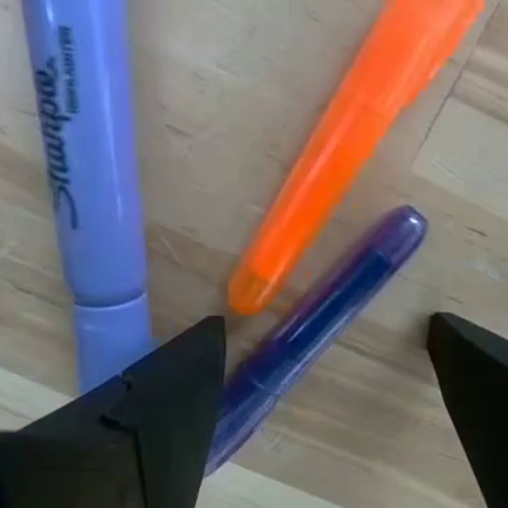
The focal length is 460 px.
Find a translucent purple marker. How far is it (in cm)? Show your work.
Location: (319, 325)
Edge pixels: (286, 321), (320, 352)
Size in the image = √((320 - 286)² + (352 - 321)²) = 46 px
Real size ≈ 1.1 cm
Depth = focal length · real size / size in the image = 460 · 1.1 / 46 = 11.0 cm
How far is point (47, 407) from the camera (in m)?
0.11
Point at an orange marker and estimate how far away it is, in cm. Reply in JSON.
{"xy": [361, 141], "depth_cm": 8.8}
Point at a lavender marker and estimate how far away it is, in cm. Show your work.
Location: (79, 170)
Edge pixels: (53, 196), (138, 189)
Size in the image = √((138 - 53)² + (196 - 189)²) = 85 px
Real size ≈ 1.5 cm
Depth = focal length · real size / size in the image = 460 · 1.5 / 85 = 8.1 cm
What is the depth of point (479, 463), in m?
0.09
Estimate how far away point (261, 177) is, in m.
0.10
